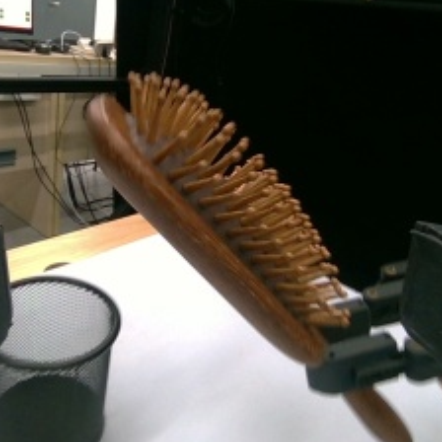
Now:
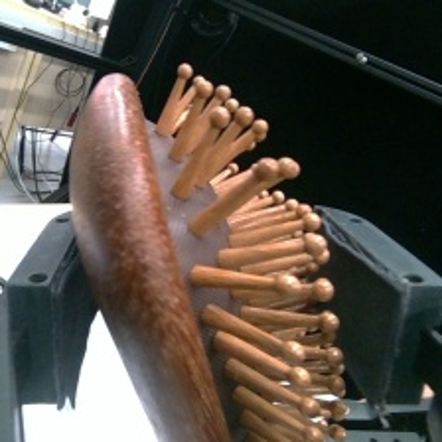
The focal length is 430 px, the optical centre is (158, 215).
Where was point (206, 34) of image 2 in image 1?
[208, 25]
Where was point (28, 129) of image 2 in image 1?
[71, 165]
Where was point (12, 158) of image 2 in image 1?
[65, 196]
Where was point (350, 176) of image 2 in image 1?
[391, 114]
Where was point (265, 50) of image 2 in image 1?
[269, 20]
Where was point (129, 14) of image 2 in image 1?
[131, 31]
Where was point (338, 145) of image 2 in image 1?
[370, 87]
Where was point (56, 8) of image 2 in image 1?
[64, 48]
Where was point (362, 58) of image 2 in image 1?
out of view
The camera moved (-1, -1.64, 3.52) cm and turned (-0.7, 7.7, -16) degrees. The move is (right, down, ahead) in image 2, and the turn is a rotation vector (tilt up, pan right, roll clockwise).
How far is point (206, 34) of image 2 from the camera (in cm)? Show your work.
In image 1: (208, 25)
Lens distortion: small
Without the rotation = (208, 25) rotated by (0.7, -7.7, 16) degrees = (201, 35)
Parallax in x = 201 - 206 = -5 px, too small to triangulate
Depth: about 142.6 cm
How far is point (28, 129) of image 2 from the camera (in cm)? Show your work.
In image 1: (71, 165)
Lens distortion: small
Without the rotation = (71, 165) rotated by (0.7, -7.7, 16) degrees = (28, 127)
Parallax in y = 127 - 129 = -2 px, too small to triangulate
Depth: about 167.1 cm
